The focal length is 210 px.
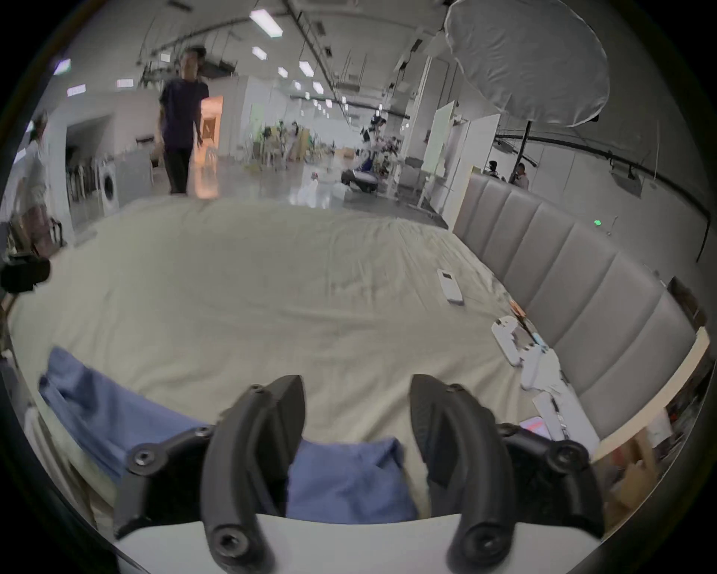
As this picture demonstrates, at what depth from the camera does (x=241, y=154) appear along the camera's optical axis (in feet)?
16.467

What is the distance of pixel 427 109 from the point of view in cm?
406.6

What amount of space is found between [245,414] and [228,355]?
281mm

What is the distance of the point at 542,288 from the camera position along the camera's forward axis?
481 mm

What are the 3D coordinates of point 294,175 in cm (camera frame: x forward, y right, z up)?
(427.4, -145.8, 255.1)

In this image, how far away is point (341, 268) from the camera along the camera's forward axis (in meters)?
0.548

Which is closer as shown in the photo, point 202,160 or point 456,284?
point 456,284

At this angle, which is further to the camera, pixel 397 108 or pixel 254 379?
pixel 397 108

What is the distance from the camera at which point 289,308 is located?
39.6cm

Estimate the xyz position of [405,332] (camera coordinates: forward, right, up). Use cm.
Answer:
(41.0, 9.3, -8.9)

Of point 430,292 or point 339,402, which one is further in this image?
point 430,292

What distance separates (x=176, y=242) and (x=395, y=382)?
2.318ft

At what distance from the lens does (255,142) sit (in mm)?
4924

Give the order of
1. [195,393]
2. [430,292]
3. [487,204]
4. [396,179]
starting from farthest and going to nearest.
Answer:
[396,179], [487,204], [430,292], [195,393]

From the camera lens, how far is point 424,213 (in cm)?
349.3

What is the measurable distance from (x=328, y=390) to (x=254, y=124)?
785.5 cm

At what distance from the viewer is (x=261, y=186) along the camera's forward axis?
3183 millimetres

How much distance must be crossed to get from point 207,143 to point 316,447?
8.106 metres

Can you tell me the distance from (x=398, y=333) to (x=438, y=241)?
2.030 ft

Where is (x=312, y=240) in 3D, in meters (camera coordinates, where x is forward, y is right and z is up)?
(0.643, -0.146, 0.146)

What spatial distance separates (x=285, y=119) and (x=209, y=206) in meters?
6.769

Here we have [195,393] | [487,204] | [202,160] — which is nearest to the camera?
[195,393]

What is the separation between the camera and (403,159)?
3.399 m
